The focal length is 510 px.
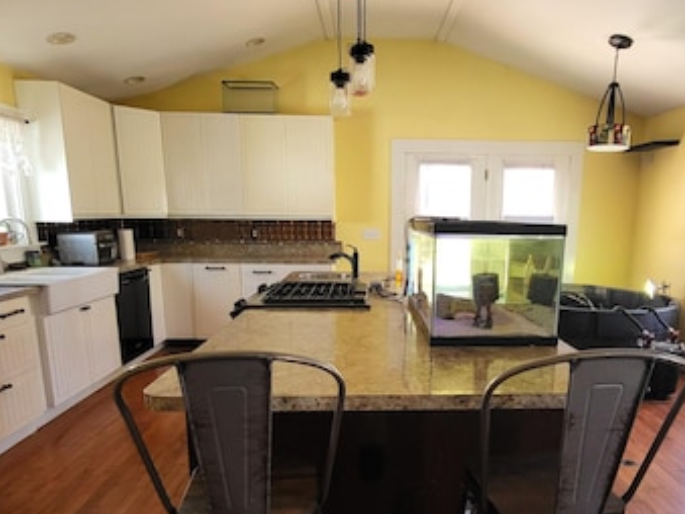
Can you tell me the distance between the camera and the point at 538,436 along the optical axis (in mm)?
1411

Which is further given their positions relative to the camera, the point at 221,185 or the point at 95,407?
the point at 221,185

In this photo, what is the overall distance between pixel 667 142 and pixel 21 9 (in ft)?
15.9

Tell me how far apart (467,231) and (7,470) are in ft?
8.92

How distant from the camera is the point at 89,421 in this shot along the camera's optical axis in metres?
3.32

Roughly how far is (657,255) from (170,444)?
178 inches

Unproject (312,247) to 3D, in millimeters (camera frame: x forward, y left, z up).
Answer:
(5160, 264, 50)

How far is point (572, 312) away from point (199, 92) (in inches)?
159

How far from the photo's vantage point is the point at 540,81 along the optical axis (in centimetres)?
504

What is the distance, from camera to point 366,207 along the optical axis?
208 inches

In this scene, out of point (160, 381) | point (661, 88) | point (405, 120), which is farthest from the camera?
point (405, 120)

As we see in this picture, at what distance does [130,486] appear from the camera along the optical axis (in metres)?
2.50

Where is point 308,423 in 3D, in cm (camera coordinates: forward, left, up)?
(144, 9, -49)

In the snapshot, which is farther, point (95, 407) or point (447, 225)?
point (95, 407)

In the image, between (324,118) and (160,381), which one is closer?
(160,381)

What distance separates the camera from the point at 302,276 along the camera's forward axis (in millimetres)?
3051

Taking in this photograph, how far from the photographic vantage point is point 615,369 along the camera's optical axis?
899 mm

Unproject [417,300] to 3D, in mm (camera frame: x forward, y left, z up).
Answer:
(1938, -302, -180)

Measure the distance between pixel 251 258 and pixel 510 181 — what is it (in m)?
2.70

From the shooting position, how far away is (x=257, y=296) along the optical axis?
2446 mm

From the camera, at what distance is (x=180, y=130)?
5020 mm

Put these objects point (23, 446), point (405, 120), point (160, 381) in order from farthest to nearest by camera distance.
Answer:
point (405, 120)
point (23, 446)
point (160, 381)

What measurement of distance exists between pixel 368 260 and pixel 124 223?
8.07ft
